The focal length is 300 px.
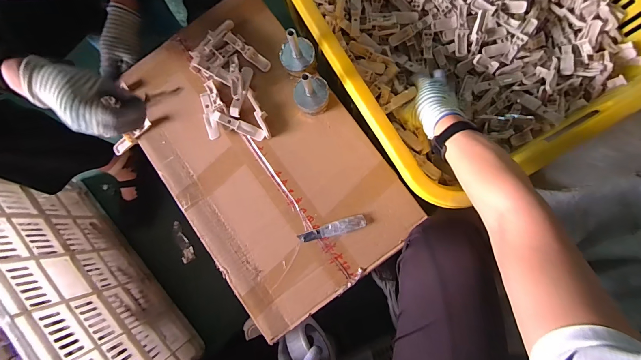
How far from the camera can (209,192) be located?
572 mm

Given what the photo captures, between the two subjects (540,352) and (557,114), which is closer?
(540,352)

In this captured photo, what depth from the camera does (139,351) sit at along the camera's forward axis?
680mm

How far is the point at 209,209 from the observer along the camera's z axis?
566 mm

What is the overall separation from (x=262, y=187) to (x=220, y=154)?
0.105 meters

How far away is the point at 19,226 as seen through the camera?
66.5 centimetres

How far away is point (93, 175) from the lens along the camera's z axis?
97.2 cm

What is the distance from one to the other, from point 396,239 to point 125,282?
2.385ft

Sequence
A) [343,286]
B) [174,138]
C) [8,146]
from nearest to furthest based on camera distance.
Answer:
[343,286] < [174,138] < [8,146]

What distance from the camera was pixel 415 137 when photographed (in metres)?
0.590

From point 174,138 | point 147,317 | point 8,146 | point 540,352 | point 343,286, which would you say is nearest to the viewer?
point 540,352

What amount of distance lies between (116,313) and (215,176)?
17.29 inches

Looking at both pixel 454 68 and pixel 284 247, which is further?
pixel 454 68

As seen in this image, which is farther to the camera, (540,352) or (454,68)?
(454,68)

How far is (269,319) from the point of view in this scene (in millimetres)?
537

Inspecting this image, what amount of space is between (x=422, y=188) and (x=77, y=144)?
83.5 centimetres

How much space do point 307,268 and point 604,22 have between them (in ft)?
2.495

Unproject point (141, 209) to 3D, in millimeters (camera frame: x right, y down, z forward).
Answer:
(-539, 89, 909)

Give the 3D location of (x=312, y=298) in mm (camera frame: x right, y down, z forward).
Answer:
(-14, 211, 534)

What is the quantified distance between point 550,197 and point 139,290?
1.023m

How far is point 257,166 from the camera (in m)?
0.568

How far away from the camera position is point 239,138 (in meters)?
0.573

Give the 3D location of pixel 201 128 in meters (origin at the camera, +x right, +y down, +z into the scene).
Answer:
(-0.229, -0.099, 0.578)
